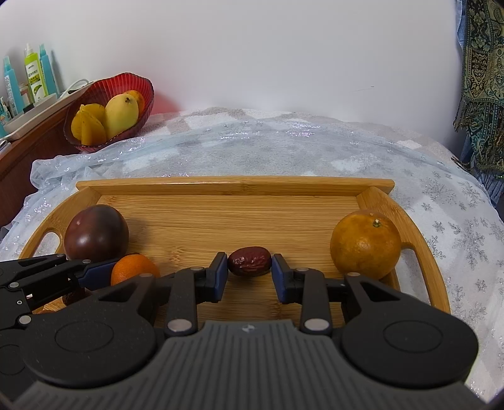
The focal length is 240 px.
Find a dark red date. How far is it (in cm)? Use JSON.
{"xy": [251, 261], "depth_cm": 14.0}
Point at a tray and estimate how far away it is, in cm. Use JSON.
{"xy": [181, 221], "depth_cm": 21.7}
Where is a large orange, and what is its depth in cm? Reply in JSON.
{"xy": [364, 239], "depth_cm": 13.8}
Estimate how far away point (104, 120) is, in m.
0.361
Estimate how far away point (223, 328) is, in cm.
5.5
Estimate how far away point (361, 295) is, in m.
0.071
